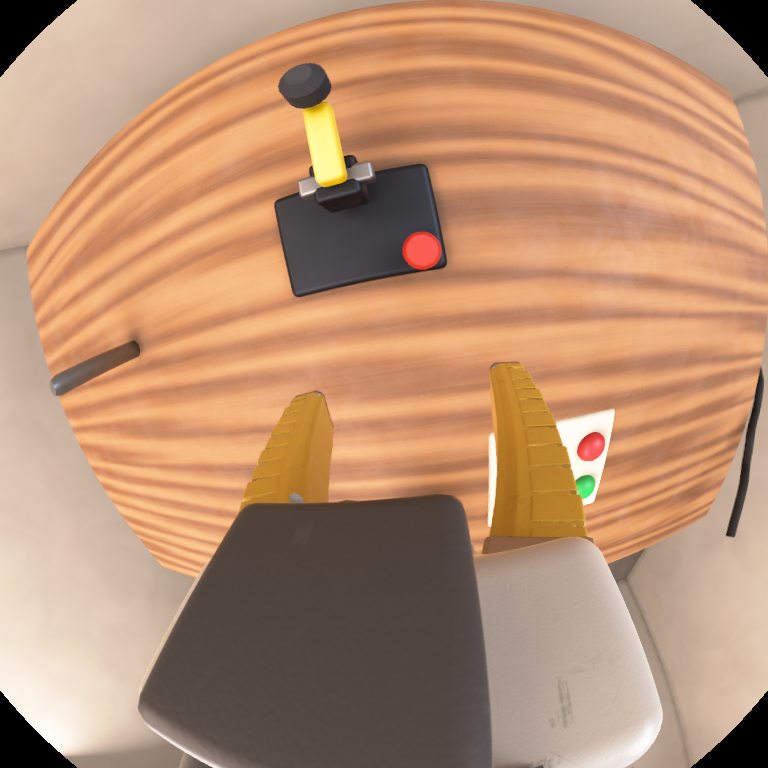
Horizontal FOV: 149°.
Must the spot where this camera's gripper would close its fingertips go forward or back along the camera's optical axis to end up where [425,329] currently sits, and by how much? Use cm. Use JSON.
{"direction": "forward", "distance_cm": 7.2}

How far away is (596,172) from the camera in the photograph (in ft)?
0.549

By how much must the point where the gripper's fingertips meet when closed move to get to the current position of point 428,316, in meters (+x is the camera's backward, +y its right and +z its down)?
(-0.067, 0.023, -0.065)

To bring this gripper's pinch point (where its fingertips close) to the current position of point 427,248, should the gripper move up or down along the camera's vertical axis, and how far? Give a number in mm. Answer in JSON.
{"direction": "up", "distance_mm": 98}

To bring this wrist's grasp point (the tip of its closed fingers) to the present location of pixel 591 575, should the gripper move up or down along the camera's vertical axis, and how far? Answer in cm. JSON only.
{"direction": "down", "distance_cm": 2.1}

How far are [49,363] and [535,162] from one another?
0.801 meters

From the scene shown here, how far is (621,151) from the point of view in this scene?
152 mm

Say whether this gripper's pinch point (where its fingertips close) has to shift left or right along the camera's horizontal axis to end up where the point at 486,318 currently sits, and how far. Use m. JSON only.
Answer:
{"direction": "right", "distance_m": 0.071}

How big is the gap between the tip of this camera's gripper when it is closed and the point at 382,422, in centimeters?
11.2

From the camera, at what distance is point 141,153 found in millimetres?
181

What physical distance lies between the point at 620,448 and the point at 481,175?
1.067 feet

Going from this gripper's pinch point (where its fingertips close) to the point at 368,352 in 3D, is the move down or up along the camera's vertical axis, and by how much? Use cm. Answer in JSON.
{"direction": "up", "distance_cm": 3.7}

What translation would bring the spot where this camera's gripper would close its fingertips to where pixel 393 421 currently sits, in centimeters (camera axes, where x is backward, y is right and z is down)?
(-10.6, -0.5, 2.5)

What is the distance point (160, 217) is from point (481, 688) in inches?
14.58

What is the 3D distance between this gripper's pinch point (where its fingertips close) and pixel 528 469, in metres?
0.099

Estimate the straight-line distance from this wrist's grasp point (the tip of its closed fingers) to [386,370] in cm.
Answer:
9.1

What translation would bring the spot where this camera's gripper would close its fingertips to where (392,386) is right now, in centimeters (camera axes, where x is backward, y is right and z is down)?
(-9.3, -0.6, -0.8)

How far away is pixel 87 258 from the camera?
23.0 cm

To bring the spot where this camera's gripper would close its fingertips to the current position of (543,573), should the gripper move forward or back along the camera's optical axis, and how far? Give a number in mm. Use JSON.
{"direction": "back", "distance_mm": 132}

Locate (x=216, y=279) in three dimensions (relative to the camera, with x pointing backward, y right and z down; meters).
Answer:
(-0.236, -0.158, -0.098)
